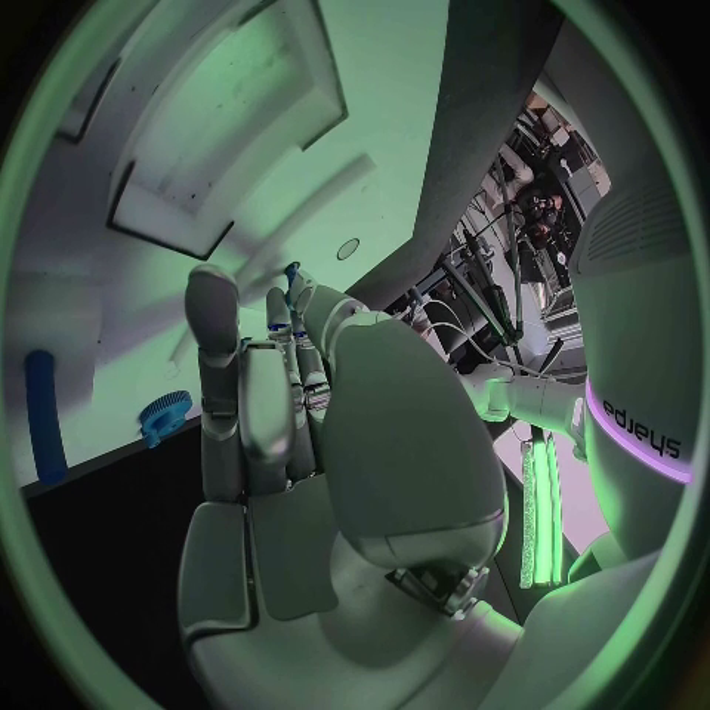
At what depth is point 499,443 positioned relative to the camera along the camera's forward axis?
1988mm

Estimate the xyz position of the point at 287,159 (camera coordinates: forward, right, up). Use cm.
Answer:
(5.2, -2.1, 5.2)

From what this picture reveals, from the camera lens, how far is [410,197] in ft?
0.50

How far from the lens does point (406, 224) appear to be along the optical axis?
0.647 feet

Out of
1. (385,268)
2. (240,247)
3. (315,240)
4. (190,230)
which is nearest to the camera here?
(190,230)

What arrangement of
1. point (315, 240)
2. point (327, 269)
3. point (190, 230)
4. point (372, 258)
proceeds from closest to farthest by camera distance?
point (190, 230)
point (315, 240)
point (327, 269)
point (372, 258)

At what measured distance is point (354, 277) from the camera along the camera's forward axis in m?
0.23

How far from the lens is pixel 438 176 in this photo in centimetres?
14.7

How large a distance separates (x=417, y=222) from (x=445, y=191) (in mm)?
46

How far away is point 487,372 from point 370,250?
39.9cm

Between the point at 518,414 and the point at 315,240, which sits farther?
the point at 518,414

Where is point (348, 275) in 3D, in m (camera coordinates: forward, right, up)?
(0.218, -0.002, 0.071)

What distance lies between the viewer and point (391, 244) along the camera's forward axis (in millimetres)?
221

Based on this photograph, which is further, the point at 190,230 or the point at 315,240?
the point at 315,240

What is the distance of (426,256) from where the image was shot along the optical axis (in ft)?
1.29

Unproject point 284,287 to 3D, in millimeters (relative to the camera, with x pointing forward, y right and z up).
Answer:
(144, -50, 41)

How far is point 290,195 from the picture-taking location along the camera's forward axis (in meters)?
0.08

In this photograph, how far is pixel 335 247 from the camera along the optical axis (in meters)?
0.14

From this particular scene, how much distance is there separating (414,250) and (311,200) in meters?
0.26

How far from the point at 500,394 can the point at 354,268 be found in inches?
16.87

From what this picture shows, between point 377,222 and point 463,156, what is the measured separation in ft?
0.34

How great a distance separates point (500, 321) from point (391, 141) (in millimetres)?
753

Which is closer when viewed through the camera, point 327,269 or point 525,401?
point 327,269
